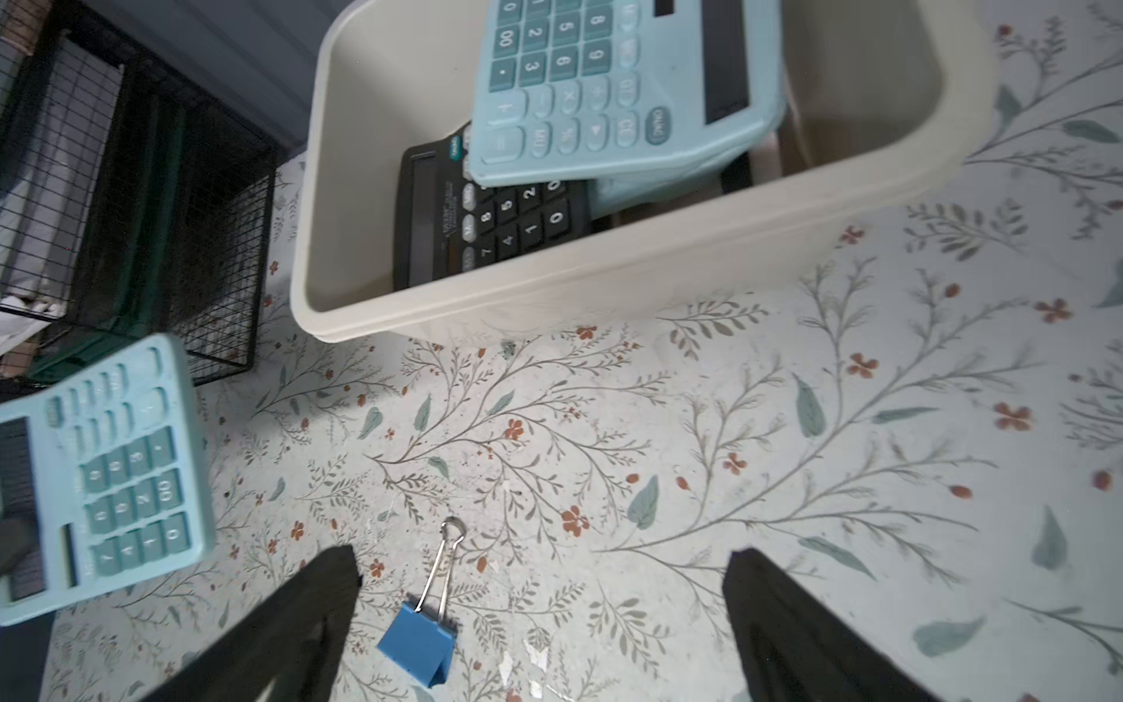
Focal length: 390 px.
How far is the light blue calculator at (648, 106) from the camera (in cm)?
18.9
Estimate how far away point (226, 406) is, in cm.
46.8
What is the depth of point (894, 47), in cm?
13.5
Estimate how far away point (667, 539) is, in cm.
24.9
